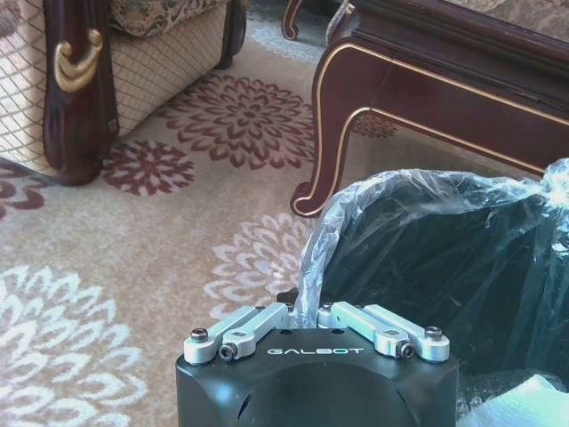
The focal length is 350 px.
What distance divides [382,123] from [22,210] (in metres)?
1.179

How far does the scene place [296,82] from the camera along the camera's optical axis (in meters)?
1.433

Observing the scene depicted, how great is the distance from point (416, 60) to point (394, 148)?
2.233ft

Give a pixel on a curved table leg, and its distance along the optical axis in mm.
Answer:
(329,133), 714 mm

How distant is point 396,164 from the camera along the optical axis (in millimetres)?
1163

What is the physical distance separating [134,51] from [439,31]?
61.6 centimetres

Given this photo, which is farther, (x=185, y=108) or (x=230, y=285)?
(x=185, y=108)

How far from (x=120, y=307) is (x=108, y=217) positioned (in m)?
0.218

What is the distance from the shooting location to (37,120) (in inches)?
23.63

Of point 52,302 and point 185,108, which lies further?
point 185,108

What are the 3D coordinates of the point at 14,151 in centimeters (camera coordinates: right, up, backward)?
(-49.4, 12.2, -63.3)

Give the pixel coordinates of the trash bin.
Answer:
(444,258)

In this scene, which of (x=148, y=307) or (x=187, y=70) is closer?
(x=148, y=307)

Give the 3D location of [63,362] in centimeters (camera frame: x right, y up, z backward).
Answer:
(-32.8, -21.2, -51.2)

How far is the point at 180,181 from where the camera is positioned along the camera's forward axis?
85.3 centimetres

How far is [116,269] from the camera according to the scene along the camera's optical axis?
0.642 metres

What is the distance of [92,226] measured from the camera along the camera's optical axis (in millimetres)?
696

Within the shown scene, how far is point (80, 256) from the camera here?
64.2cm

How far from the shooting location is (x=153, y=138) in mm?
946
